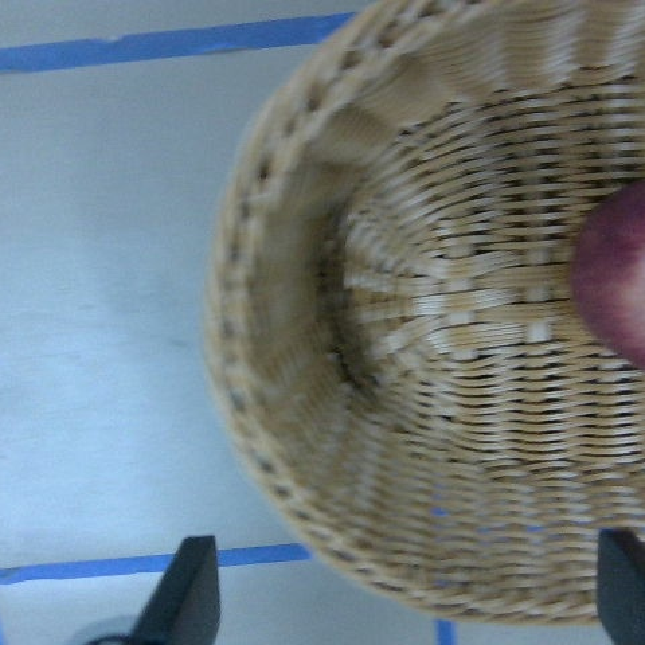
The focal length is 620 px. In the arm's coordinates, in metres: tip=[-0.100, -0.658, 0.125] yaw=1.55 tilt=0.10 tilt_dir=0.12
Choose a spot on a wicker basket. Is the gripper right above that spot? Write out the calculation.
Wicker basket: pixel (425, 406)
Going straight down, the gripper lands at: (380, 396)
Gap right in the image ≈ 0.019 m
Gap up in the image ≈ -0.006 m
Image right, in the arm's axes = (cos(yaw), sin(yaw)) = (cos(1.55), sin(1.55)) = (0.021, 1.000)
Image up, in the arm's axes = (-sin(yaw), cos(yaw)) = (-1.000, 0.021)
Move = gap right · image right + gap up · image up = 0.019 · (0.021, 1.000) + (-0.006) · (-1.000, 0.021) = (0.006, 0.019) m
New position = tip + move = (-0.100, -0.658) + (0.006, 0.019) = (-0.094, -0.639) m
Length of the move = √(0.006² + 0.019²) = 0.01992 m
Lined up (within 0.02 m)? 0.01992 < 0.02, so yes
